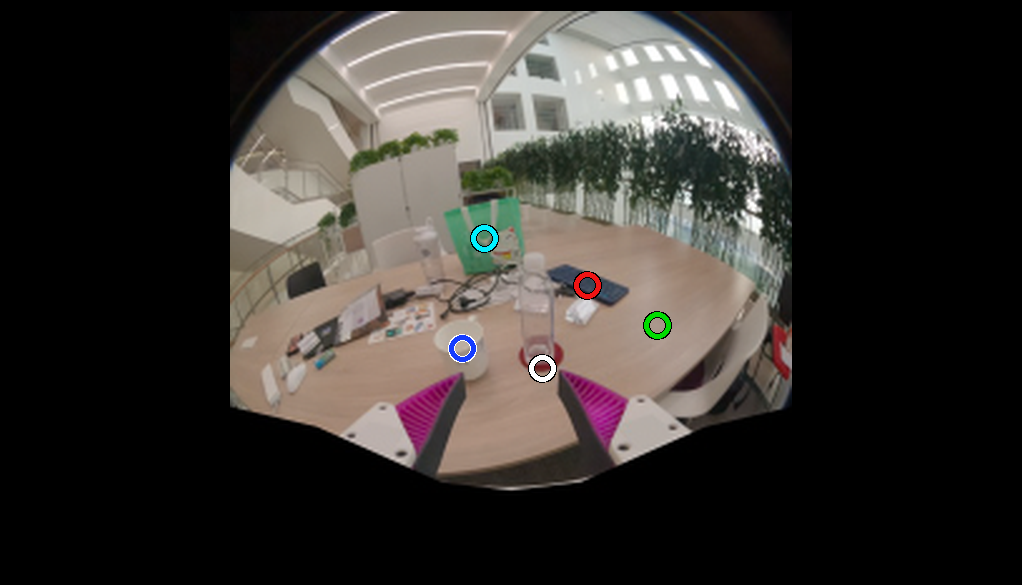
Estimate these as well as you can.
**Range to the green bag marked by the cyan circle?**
Approximately 75.9 cm.

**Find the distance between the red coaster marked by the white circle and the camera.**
Approximately 40.1 cm.

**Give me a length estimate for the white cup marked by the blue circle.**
Approximately 10.5 cm.

